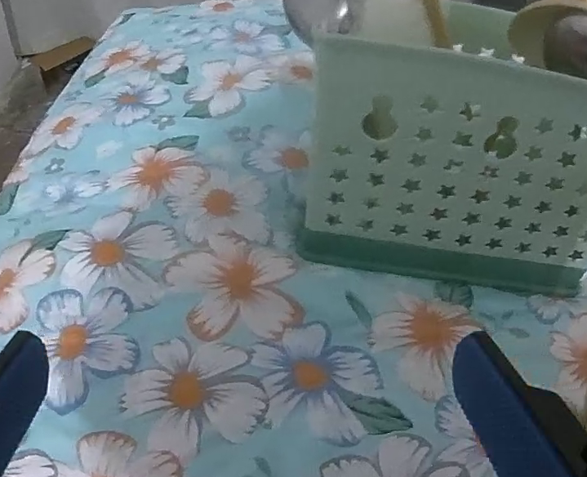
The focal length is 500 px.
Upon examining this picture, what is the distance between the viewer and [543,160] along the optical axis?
220 mm

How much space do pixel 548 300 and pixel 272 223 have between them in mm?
176

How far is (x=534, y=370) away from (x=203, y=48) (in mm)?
375

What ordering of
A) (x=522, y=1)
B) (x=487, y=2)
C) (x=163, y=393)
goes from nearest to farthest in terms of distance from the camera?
1. (x=163, y=393)
2. (x=522, y=1)
3. (x=487, y=2)

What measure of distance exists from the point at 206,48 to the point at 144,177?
0.176m

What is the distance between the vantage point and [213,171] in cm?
31.3

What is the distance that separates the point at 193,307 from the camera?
0.261 m

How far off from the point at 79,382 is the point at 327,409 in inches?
4.80

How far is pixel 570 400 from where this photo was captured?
234 millimetres

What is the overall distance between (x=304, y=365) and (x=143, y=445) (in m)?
0.088

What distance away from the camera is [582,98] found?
0.190m

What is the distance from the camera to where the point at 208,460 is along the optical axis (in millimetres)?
210

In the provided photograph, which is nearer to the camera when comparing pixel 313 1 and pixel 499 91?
pixel 499 91

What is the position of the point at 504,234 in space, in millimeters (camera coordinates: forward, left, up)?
(261, -117, 1)

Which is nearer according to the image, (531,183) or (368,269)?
(531,183)

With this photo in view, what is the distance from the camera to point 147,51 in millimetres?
444

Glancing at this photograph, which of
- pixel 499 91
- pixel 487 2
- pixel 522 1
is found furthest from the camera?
pixel 487 2

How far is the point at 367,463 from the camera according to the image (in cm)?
21.3

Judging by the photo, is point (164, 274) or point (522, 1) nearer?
point (164, 274)

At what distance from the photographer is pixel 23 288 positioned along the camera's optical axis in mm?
250

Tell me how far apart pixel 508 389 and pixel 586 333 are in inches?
8.63

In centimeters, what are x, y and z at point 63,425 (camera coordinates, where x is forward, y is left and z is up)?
(21.3, 10.9, -9.3)

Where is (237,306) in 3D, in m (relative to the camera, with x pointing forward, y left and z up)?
(0.263, 0.029, -0.036)
